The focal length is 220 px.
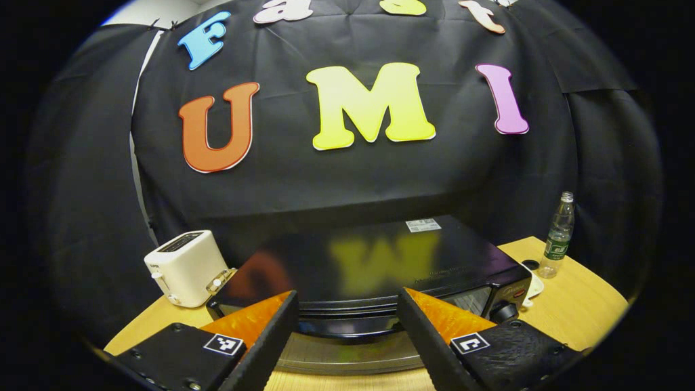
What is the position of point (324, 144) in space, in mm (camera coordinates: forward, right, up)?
(576, -62, 158)

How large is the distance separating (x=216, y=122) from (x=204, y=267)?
19.43 inches

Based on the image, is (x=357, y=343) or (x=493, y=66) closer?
(x=357, y=343)

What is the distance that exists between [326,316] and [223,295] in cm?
11.1

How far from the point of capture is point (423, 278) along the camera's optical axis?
0.178 m

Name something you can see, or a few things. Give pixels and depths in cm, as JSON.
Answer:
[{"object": "oven", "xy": [366, 270], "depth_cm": 21.1}]

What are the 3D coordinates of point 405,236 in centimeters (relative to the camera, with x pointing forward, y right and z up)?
(28.3, 7.9, -6.4)

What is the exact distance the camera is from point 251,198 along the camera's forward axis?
57.8 cm

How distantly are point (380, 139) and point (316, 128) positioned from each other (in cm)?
18.0

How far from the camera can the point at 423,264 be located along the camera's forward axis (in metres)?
0.204

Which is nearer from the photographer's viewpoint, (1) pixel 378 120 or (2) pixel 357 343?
(2) pixel 357 343

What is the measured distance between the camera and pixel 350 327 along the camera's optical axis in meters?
0.140

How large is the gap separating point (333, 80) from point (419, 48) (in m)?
0.334

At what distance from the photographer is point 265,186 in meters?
0.577

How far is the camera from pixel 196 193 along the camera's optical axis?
57.7 centimetres

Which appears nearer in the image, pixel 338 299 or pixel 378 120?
pixel 338 299

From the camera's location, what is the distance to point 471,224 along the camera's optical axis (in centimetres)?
59.8

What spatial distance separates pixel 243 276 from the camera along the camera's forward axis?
21.2cm
